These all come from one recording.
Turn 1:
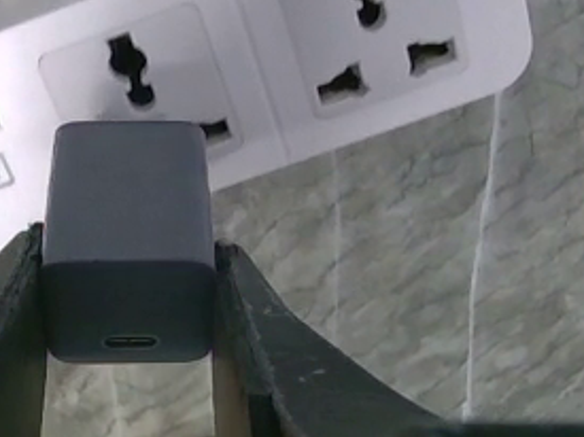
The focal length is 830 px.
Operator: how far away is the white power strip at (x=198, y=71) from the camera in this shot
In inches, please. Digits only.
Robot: 6.6
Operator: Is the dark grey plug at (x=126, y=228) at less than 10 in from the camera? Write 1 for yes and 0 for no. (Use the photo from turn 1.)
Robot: 1
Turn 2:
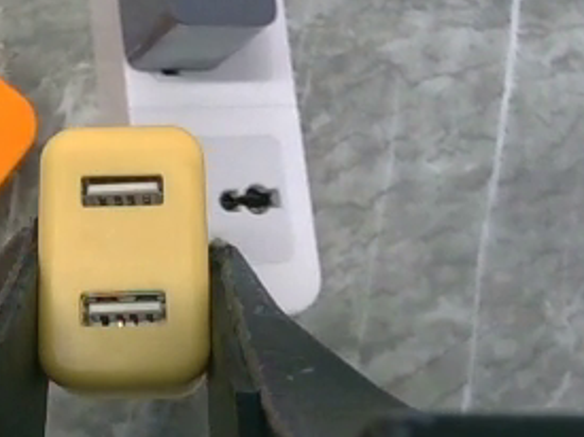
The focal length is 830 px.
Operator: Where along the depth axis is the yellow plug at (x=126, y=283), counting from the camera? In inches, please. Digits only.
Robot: 4.8
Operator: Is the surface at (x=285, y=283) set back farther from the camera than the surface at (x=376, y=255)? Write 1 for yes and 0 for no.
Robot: 0
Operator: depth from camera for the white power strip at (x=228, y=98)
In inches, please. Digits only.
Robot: 8.8
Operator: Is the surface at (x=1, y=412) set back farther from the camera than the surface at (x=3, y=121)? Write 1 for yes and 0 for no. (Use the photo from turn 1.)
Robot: 0
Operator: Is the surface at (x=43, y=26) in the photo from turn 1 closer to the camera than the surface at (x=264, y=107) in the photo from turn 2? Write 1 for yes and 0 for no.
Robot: 1
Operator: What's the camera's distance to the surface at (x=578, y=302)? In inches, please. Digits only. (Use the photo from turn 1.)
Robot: 9.9
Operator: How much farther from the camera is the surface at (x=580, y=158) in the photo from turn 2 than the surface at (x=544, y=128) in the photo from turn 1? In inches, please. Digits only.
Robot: 3.6
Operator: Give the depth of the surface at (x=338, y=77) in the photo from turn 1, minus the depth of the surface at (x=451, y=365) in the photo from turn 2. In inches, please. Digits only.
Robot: -3.8
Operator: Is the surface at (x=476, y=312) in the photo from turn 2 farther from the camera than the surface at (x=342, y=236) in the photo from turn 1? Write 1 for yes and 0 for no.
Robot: 1
